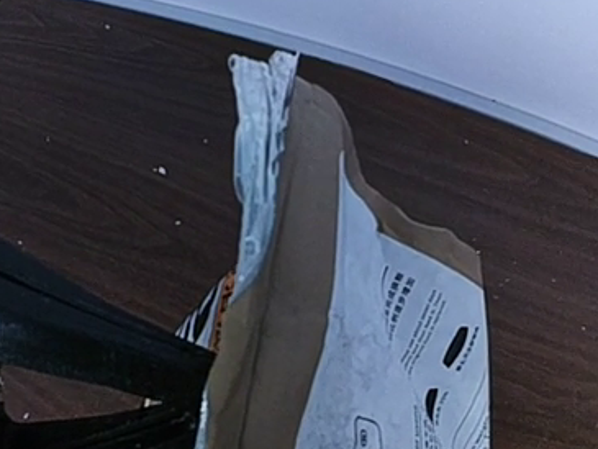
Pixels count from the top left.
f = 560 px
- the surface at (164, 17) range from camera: 571mm.
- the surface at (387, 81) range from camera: 528mm.
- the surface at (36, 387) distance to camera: 386mm.
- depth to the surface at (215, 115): 503mm.
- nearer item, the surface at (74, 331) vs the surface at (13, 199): The surface at (74, 331).
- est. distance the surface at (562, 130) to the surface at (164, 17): 438mm.
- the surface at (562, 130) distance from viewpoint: 507mm.
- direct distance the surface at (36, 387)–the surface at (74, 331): 356mm.
